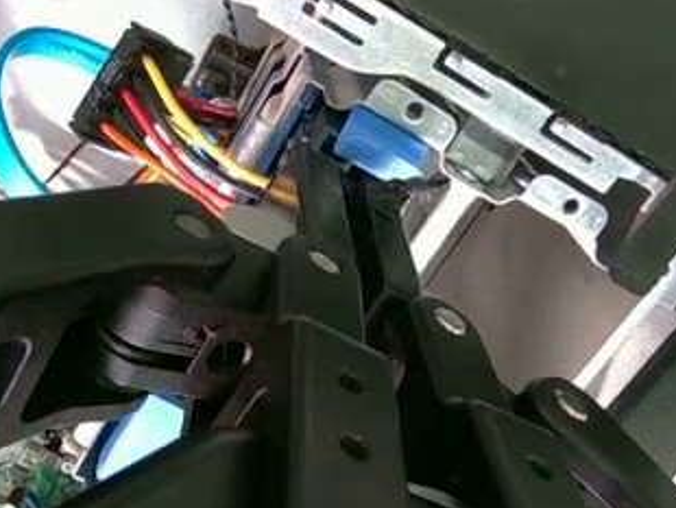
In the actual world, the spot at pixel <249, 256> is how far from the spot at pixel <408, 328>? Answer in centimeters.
2.6 centimeters
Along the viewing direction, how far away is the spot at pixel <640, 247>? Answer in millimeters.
162 millimeters
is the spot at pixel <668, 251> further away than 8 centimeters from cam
Yes
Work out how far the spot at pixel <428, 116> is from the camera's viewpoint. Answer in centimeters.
15.9 centimeters
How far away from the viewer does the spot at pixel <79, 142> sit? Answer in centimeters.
31.8 centimeters
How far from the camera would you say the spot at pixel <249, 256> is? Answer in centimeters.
11.8 centimeters
